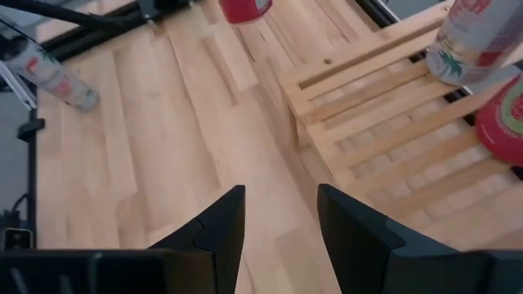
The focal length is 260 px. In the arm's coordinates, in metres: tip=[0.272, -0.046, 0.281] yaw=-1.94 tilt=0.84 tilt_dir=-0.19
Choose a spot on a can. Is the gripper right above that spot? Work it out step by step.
Can: pixel (480, 33)
Spot straight below the gripper: (307, 254)
Gap right in the image ≈ 0.144 m
Gap up in the image ≈ 0.131 m
Image right, in the arm's axes = (cos(yaw), sin(yaw)) = (cos(-1.94), sin(-1.94)) = (-0.361, -0.933)
Image up, in the arm's axes = (-sin(yaw), cos(yaw)) = (0.933, -0.361)
Move = gap right × image right + gap up × image up = 0.144 × (-0.361, -0.933) + 0.131 × (0.933, -0.361) = (0.070, -0.182) m
Goal = tip + move = (0.272, -0.046) + (0.070, -0.182) = (0.342, -0.228) m
Distance to move = √(0.070² + (-0.182)²) = 0.195 m
Lined up (within 0.02 m)? 0.195 ≥ 0.02, so no
